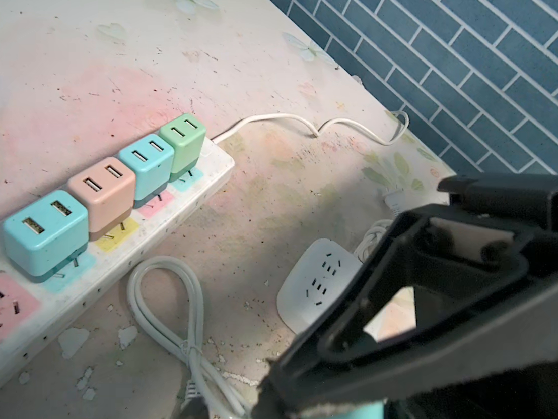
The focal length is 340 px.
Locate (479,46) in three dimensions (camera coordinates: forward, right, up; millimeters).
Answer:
(602, 367, 277)

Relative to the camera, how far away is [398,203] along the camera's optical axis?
510 millimetres

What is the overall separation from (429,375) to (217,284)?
267mm

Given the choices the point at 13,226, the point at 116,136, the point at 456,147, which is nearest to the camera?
the point at 13,226

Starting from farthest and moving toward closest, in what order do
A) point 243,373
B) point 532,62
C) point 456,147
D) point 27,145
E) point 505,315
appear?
1. point 456,147
2. point 532,62
3. point 27,145
4. point 243,373
5. point 505,315

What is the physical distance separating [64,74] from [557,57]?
2.385ft

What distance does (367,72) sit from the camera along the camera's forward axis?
2.469 feet

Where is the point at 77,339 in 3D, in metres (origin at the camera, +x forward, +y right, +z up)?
(0.256, -0.147, -0.089)

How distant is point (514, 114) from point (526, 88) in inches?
1.76

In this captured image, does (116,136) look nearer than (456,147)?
Yes

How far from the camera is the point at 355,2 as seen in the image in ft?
2.320

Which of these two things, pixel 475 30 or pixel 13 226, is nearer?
pixel 13 226

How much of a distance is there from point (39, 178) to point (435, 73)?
0.673 meters

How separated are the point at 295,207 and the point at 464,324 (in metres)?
0.346

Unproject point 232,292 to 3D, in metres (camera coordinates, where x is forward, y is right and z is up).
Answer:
(0.323, -0.043, -0.074)

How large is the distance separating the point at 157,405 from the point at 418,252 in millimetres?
228

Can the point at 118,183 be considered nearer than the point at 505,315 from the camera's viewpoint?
No

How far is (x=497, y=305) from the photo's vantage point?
0.075 meters

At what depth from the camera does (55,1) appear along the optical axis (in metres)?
0.459

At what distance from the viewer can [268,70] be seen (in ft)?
1.887

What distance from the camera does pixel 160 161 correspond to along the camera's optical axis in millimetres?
282

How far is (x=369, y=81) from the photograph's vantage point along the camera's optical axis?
0.759 meters

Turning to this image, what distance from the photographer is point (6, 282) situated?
0.766 ft
